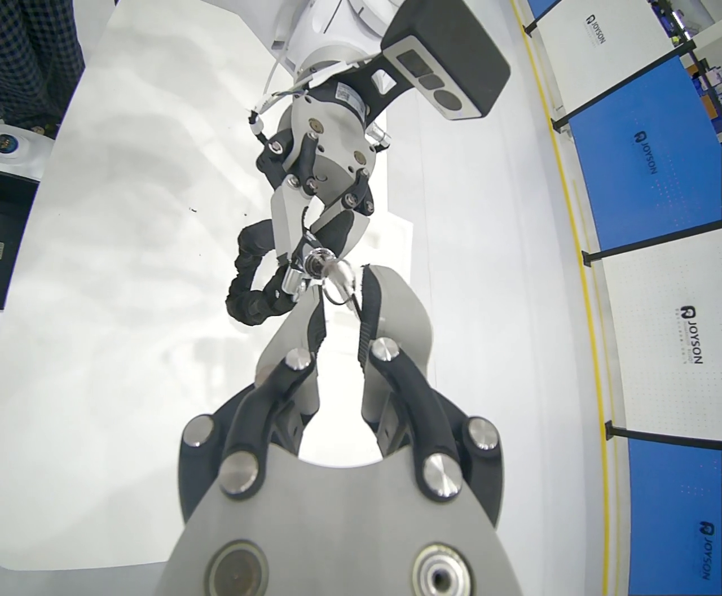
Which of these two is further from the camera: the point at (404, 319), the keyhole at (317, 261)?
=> Looks like the keyhole at (317, 261).
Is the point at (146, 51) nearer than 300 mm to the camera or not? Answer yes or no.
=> no
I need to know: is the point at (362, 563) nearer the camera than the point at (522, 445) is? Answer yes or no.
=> yes
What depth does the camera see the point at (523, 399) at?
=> Maybe 1670 mm.
